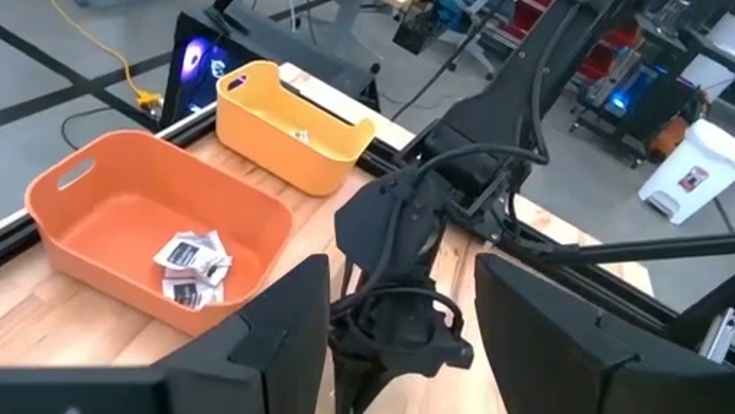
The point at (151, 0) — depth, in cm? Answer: approximately 256.5 cm
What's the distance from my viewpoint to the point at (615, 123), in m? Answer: approximately 3.643 m
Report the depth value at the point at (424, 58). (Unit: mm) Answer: approximately 3573 mm
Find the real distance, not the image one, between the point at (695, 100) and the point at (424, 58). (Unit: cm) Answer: approximately 206.5 cm
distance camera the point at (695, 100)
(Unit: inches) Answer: approximately 138.3 in
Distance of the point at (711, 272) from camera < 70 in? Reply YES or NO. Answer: NO
